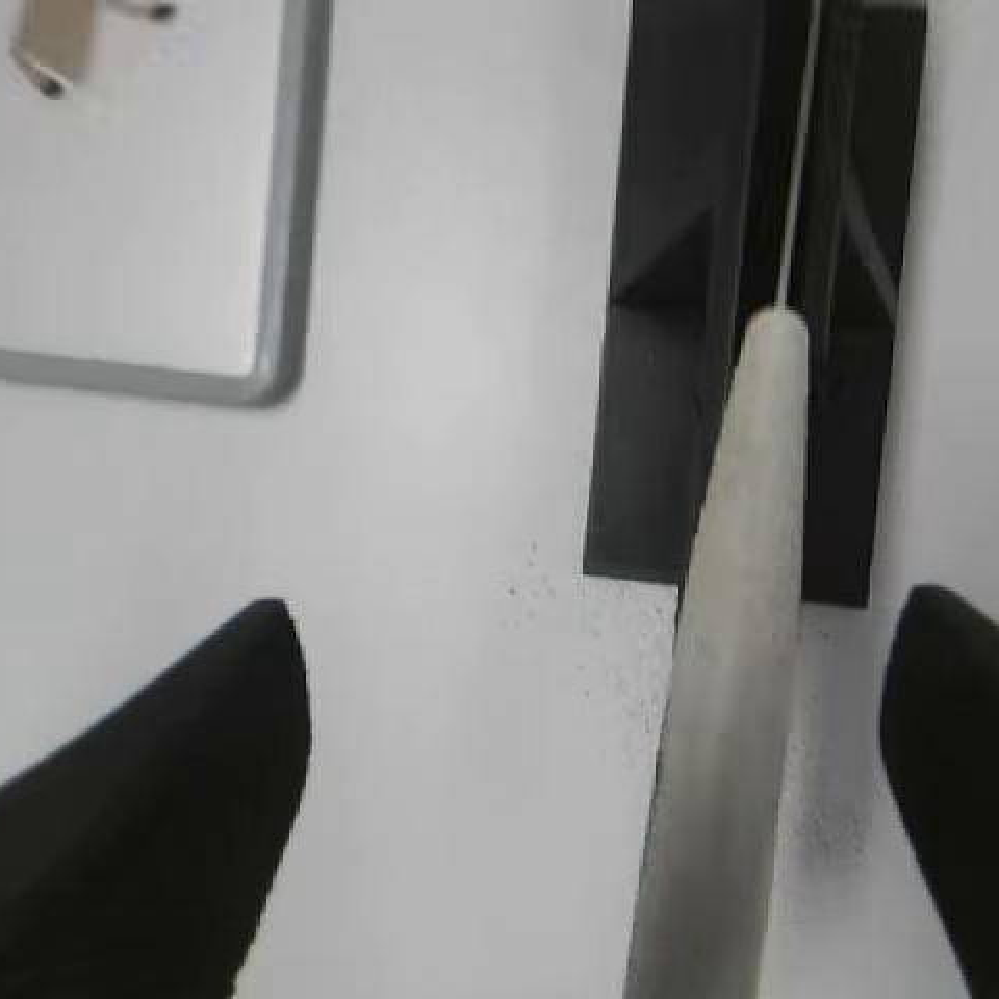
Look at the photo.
nearest to tool tip (the black stand @ (669,313) vs the knife handle @ (741,627)): the knife handle
